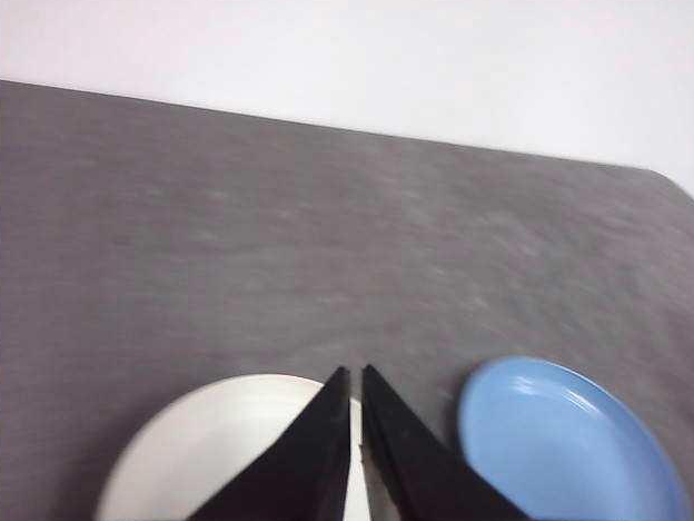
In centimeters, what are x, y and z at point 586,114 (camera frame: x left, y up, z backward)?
(-43.3, 26.5, -90.9)

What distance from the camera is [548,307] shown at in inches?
23.57

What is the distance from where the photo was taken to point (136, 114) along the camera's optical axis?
0.640 meters

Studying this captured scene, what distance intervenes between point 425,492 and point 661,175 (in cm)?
121.2

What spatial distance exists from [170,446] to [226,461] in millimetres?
40

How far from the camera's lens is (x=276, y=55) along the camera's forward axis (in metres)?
0.679

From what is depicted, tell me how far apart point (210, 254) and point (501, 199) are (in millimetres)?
463

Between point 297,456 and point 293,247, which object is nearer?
point 297,456

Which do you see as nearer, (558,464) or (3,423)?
(3,423)

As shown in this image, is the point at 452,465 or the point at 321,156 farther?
the point at 321,156

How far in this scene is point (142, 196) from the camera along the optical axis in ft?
1.735

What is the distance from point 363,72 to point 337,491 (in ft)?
2.327

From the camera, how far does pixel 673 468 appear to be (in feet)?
1.548

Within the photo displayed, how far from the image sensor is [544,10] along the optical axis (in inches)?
29.37

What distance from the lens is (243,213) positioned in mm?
559

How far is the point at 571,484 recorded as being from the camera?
414 millimetres

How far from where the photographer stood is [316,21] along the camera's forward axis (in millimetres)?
665

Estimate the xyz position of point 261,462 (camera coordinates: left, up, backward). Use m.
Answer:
(0.013, -0.032, -0.081)

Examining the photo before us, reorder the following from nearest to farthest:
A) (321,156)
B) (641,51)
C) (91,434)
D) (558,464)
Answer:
1. (91,434)
2. (558,464)
3. (321,156)
4. (641,51)

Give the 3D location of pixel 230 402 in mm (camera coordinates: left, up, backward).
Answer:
(84, -103, -370)

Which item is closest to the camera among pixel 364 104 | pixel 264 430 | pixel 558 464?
pixel 264 430

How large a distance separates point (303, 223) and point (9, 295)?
0.937 ft

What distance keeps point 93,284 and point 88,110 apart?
0.946 feet
